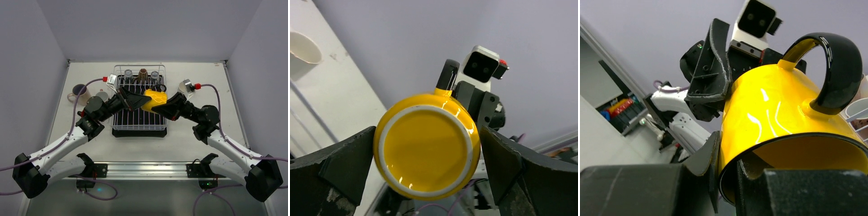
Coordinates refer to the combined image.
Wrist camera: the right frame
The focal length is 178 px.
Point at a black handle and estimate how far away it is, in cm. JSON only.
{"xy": [836, 67], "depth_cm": 7.7}
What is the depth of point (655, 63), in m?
0.735
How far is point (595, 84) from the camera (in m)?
3.030
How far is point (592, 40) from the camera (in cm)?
69.1
